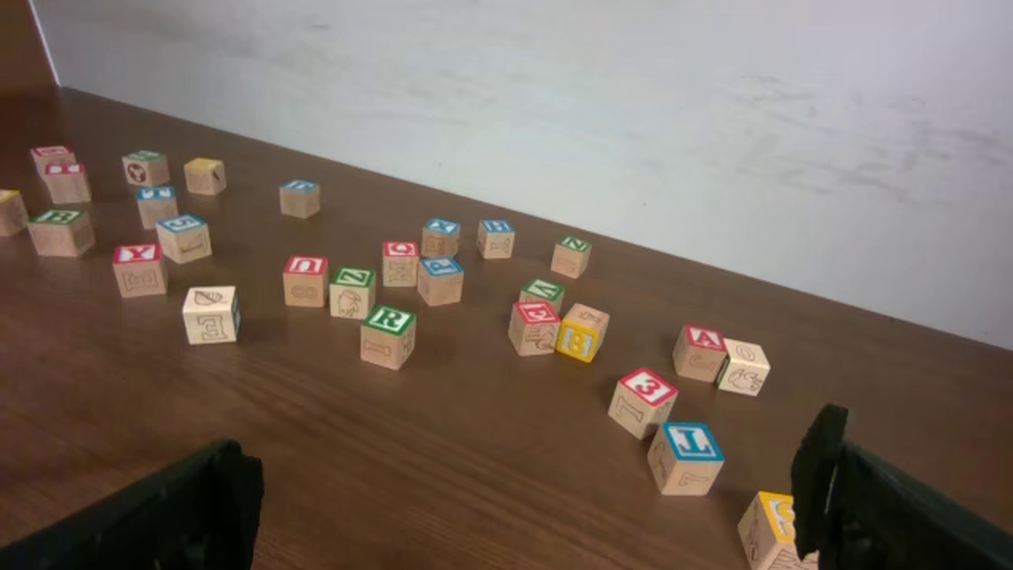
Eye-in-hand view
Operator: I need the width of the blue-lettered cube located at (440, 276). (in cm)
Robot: 4 centimetres.
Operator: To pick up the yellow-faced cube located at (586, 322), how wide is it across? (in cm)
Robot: 3 centimetres.
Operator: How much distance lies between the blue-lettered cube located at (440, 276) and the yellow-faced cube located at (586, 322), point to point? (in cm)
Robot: 13 centimetres.
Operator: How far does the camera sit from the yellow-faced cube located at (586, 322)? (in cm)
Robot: 40 centimetres.
